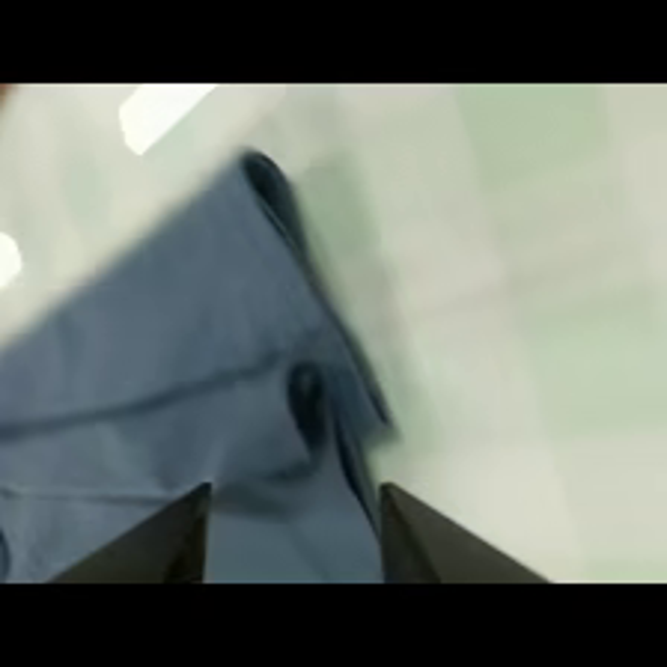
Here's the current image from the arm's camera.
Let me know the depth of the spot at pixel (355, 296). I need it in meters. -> Roughly 0.257 meters from the viewpoint.
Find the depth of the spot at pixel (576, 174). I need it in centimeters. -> The depth is 18.9 centimeters.
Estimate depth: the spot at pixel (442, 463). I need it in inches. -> Its depth is about 9.6 inches.
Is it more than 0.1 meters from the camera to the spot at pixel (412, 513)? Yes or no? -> Yes
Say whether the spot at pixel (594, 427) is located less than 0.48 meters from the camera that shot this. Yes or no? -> Yes
